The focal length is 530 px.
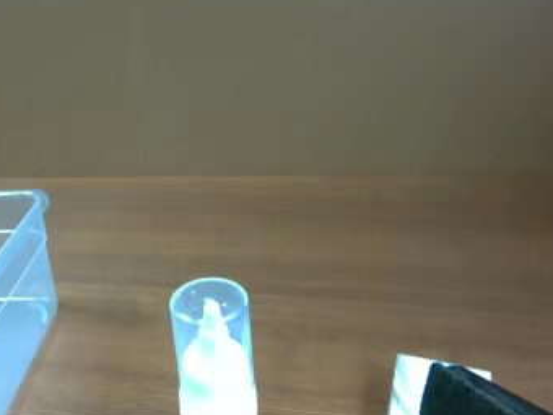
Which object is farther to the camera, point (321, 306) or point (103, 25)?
point (103, 25)

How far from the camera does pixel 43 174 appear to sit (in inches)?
25.41

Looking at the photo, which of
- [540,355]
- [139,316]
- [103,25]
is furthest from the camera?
[103,25]

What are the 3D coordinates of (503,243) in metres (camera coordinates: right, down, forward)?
(0.187, 0.029, 0.483)

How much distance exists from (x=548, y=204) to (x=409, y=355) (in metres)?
0.26

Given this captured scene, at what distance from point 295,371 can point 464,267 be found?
0.18 metres

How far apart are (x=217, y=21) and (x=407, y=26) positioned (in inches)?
7.33

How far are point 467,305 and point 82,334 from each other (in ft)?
0.92

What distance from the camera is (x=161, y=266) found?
0.46 meters

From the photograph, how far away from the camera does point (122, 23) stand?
1.783ft

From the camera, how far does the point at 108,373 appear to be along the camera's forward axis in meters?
0.34

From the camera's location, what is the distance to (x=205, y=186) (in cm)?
60.1

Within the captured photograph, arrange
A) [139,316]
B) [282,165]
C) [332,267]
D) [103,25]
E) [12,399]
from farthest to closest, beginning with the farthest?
1. [282,165]
2. [103,25]
3. [332,267]
4. [139,316]
5. [12,399]

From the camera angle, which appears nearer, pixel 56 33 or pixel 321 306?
pixel 321 306

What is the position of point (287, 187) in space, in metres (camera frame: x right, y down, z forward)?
(0.009, -0.022, 0.589)

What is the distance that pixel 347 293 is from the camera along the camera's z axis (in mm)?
421

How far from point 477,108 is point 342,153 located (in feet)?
0.46

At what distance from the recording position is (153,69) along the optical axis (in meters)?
0.57

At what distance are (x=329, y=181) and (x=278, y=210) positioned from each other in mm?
86

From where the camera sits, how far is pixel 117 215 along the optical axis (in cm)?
54.6

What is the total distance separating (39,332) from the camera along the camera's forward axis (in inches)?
14.26

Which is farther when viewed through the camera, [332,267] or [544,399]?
[332,267]

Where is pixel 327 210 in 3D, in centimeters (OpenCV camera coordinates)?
(4.8, 0.3, 54.1)
